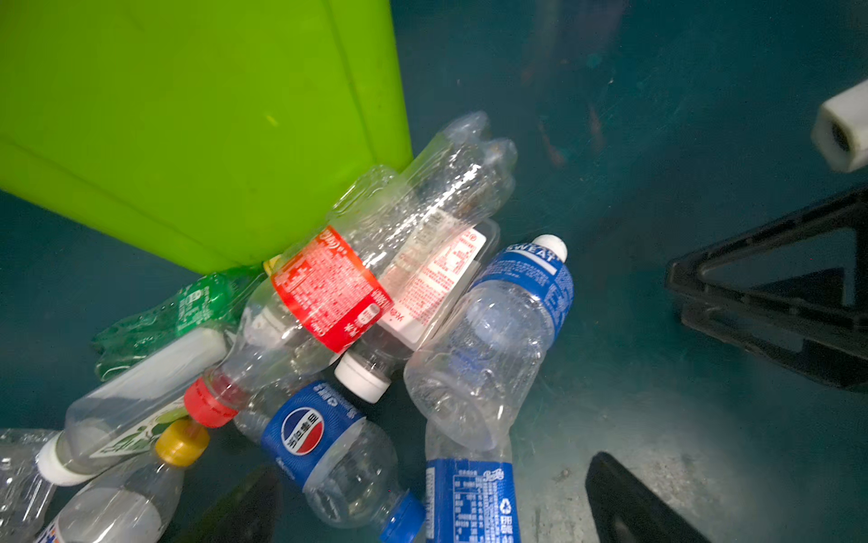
Input: Rotate the picture 270 degrees clockwise. Does the red-labelled bottle at 331,288 end up above or below the green bottle at 154,320?
Output: Above
Input: To slide the blue-labelled bottle at 469,498 until it touches the green bottle at 154,320, which way, left or right, must the blue-labelled bottle at 469,498 be pushed as seen in the image?
Output: Left
Input: From the camera's view, does putting your hand on the left side of the blue-labelled bottle at 469,498 and pushing move the blue-labelled bottle at 469,498 toward the red-labelled bottle at 331,288?
Output: No
Input: To slide the yellow-capped bottle at 123,507 toward the centre of the photo, which side of it should I push, right or left?
Output: Left
Input: Rebuilding this photo as paper cutout layers, should the green bottle at 154,320 be placed in front of the red-labelled bottle at 331,288?
Output: No
Input: Looking from the bottom of the picture upward, is the green bottle at 154,320 seen earlier than the blue-labelled bottle at 469,498?
Output: No
